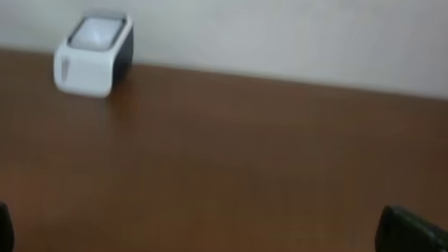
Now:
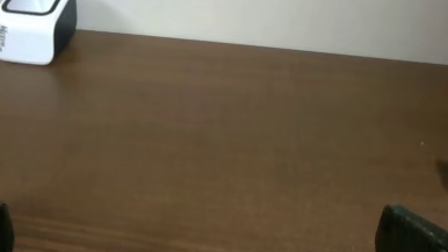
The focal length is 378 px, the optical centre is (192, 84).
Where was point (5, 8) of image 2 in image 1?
[69, 43]
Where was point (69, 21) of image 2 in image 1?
[126, 57]
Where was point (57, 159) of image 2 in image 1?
[117, 192]
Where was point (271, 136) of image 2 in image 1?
[326, 178]
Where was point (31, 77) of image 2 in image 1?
[90, 109]
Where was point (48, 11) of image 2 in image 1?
[107, 47]
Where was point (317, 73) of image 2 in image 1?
[372, 113]
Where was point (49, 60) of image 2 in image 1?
[107, 94]
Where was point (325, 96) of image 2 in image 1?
[382, 138]
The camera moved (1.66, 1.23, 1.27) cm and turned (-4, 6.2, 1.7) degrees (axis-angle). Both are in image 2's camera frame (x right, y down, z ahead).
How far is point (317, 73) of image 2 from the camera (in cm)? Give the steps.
Same point in image 1: (372, 113)
Lens distortion: small
With the camera's turn undone = (372, 113) rotated by (4, -6.2, -1.7) degrees = (324, 81)
Shift in y = 81 - 73 = 8 px, too small to triangulate
Depth ~ 55.4 cm
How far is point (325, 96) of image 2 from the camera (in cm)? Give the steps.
Same point in image 1: (382, 138)
Lens distortion: small
With the camera's turn undone = (382, 138) rotated by (4, -6.2, -1.7) degrees = (333, 105)
Shift in y = 105 - 96 = 9 px, too small to triangulate
Depth ~ 49.7 cm
